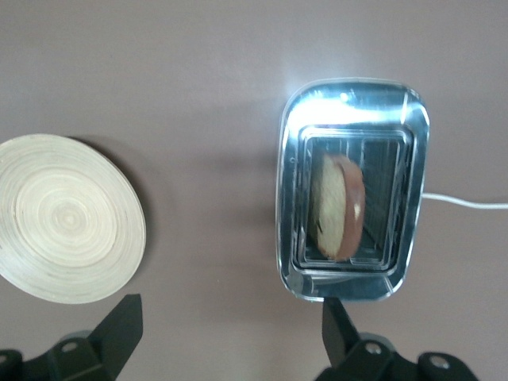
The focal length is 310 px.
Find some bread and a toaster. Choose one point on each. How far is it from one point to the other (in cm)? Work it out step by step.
Bread: at (336, 206), depth: about 29.9 cm
Toaster: at (353, 103), depth: about 30.6 cm
Difference across the image: about 10.4 cm
Depth difference = 30.6 - 29.9 = 0.7 cm
Total distance = sqrt(difference across the image^2 + depth difference^2) = sqrt(10.4^2 + 0.7^2) = 10.4 cm
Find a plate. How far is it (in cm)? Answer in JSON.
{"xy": [63, 218], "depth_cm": 54.7}
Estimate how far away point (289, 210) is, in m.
0.338
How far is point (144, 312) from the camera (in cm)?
59.3
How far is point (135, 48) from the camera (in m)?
0.477
